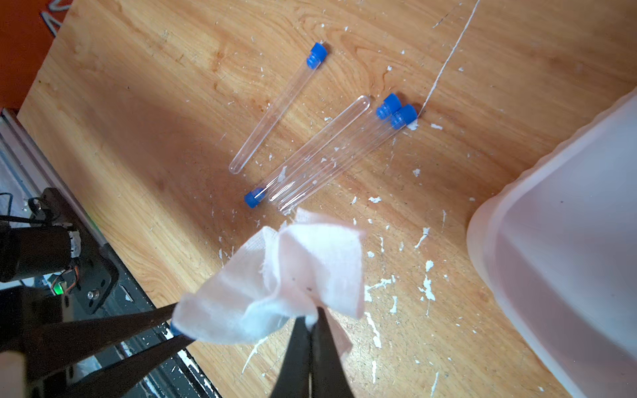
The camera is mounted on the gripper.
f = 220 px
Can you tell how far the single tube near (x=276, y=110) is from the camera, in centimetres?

About 25.6 centimetres from the camera.

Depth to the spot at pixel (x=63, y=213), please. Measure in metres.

0.337 metres from the camera.

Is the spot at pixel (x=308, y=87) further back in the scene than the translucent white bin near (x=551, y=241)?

yep

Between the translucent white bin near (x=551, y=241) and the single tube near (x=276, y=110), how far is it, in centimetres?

Estimated: 27.4 centimetres.

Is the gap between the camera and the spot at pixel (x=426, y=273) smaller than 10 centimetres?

nope

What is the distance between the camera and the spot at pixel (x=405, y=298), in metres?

Approximately 0.207 metres.

